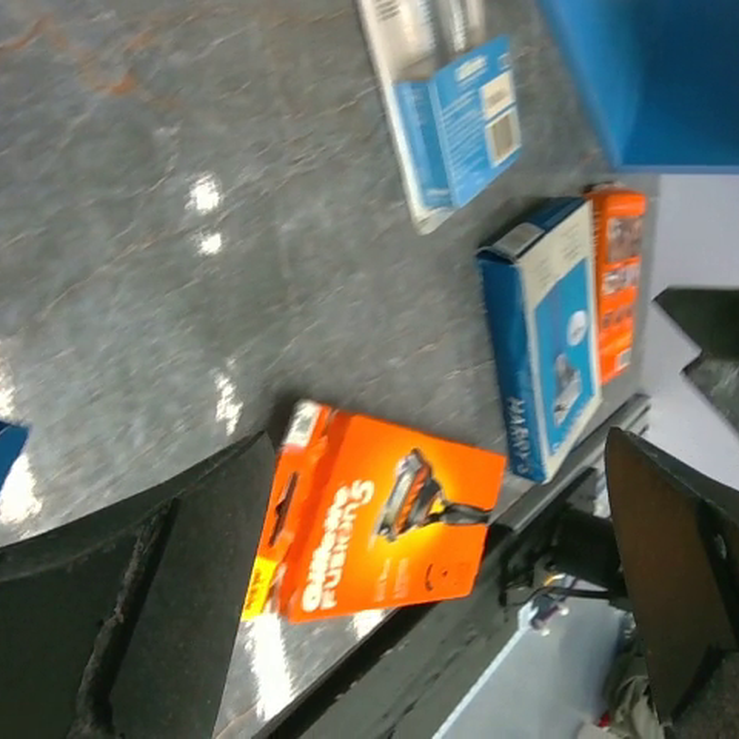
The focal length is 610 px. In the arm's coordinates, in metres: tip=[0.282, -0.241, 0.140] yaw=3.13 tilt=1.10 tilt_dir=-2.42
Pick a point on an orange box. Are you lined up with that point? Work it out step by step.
Orange box: pixel (379, 508)
Going straight down, the gripper lands at: (150, 377)
Offset right in the picture ≈ 0.105 m
Offset up in the picture ≈ -0.091 m
Picture right, in the arm's axes = (cos(yaw), sin(yaw)) = (cos(3.13), sin(3.13)) = (-1.000, 0.012)
Picture up, in the arm's axes = (-sin(yaw), cos(yaw)) = (-0.012, -1.000)
Move = offset right · picture right + offset up · picture up = 0.105 · (-1.000, 0.012) + (-0.091) · (-0.012, -1.000) = (-0.104, 0.092) m
Goal = tip + move = (0.282, -0.241) + (-0.104, 0.092) = (0.178, -0.149) m
Length of the move = √((-0.104)² + 0.092²) = 0.139 m
Lined up (within 0.02 m)? 0.139 ≥ 0.02, so no
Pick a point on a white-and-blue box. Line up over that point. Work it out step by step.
White-and-blue box: pixel (458, 111)
Going straight down, the gripper lands at: (150, 377)
Offset right in the picture ≈ 0.164 m
Offset up in the picture ≈ 0.111 m
Picture right, in the arm's axes = (cos(yaw), sin(yaw)) = (cos(3.13), sin(3.13)) = (-1.000, 0.012)
Picture up, in the arm's axes = (-sin(yaw), cos(yaw)) = (-0.012, -1.000)
Move = offset right · picture right + offset up · picture up = 0.164 · (-1.000, 0.012) + 0.111 · (-0.012, -1.000) = (-0.165, -0.109) m
Goal = tip + move = (0.282, -0.241) + (-0.165, -0.109) = (0.117, -0.350) m
Length of the move = √((-0.165)² + (-0.109)²) = 0.198 m
Lined up before moving (within 0.02 m)? 0.198 ≥ 0.02, so no
